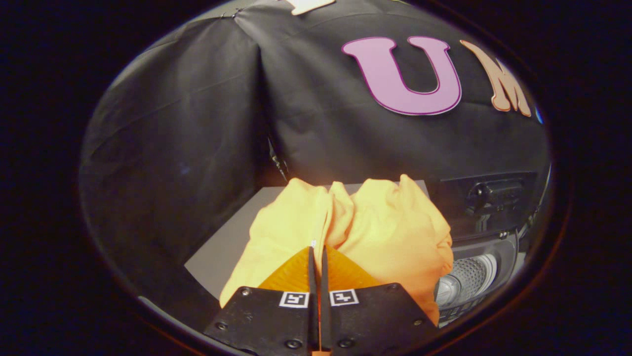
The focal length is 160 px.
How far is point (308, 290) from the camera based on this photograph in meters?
0.07

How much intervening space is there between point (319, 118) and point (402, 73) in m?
0.29

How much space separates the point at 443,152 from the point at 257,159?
564 mm

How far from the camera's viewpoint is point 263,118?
47.7cm

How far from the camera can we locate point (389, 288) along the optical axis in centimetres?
6.3

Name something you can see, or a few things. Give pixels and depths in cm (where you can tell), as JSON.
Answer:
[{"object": "black cloth wall", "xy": [187, 123]}, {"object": "grey table", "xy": [217, 252], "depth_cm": 21.5}, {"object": "open washing machine drum", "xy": [469, 279]}, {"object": "bunched yellow garment", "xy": [390, 232]}]

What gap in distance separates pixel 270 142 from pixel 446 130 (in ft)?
1.85

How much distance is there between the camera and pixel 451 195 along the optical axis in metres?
0.41

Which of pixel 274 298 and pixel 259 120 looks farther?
pixel 259 120

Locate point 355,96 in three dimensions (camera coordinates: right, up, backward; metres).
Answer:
(0.097, 0.274, -0.372)

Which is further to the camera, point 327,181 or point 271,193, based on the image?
point 327,181

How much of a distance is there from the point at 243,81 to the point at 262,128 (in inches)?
7.78

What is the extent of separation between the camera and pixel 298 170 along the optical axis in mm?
611

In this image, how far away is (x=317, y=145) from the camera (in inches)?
20.34

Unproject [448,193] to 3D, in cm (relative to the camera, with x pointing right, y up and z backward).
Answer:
(43.3, -3.4, -41.8)

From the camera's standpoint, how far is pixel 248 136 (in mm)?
427

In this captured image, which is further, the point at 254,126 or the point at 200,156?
the point at 254,126

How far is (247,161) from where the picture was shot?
17.35 inches
